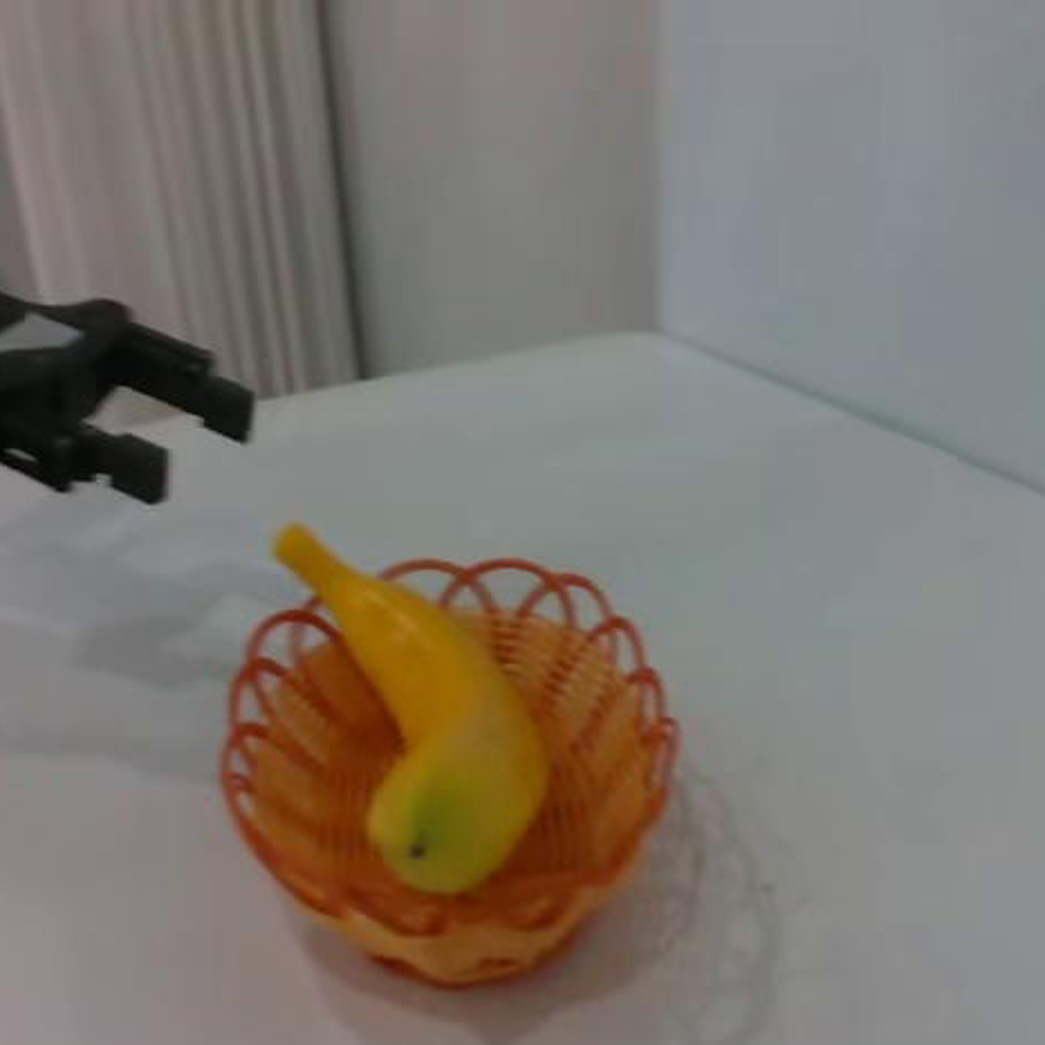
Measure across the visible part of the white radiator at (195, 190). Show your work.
Real span ≈ 38.0 cm
Edge pixels: (23, 209), (335, 175)
Apparent span = sqrt((335 - 23)^2 + (209 - 175)^2) = 314 px
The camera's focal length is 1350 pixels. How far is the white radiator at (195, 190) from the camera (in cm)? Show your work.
Distance = focal length * real span / apparent span = 1350 * 38.0 / 314 = 163.4 cm
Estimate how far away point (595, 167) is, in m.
1.112
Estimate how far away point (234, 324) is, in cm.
177.4
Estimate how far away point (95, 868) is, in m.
0.401
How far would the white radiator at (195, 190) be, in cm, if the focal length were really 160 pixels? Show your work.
Distance = focal length * real span / apparent span = 160 * 38.0 / 314 = 19.4 cm
